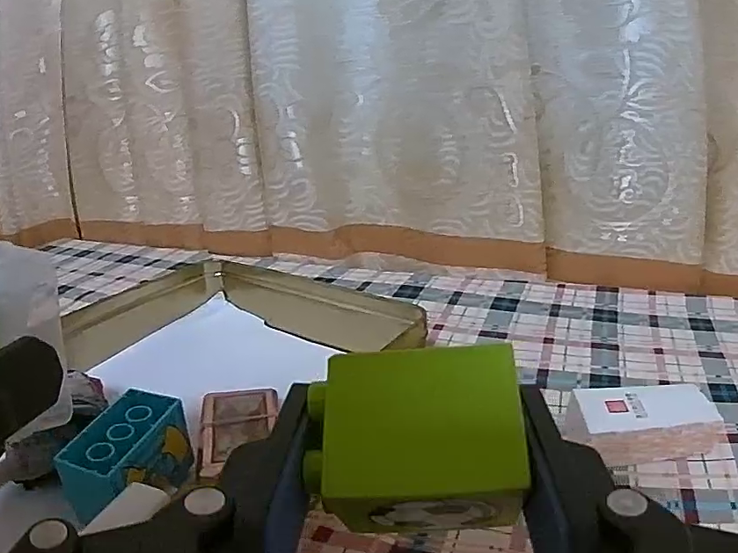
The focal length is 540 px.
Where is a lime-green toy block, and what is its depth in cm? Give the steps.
Location: (427, 432)
Edge pixels: (321, 447), (526, 432)
Apparent size = √((526 - 321)² + (447 - 432)²) = 206 px
Physical size ≈ 3.8 cm
Distance = focal length · physical size / apparent size = 540 · 3.8 / 206 = 10.0 cm
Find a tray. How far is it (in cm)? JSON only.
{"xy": [335, 309], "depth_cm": 35.9}
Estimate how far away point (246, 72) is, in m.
0.498
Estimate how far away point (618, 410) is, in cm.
25.7
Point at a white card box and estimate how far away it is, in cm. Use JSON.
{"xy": [643, 419], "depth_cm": 24.8}
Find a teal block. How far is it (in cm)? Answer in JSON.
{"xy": [124, 450], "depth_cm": 19.7}
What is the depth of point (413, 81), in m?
0.475
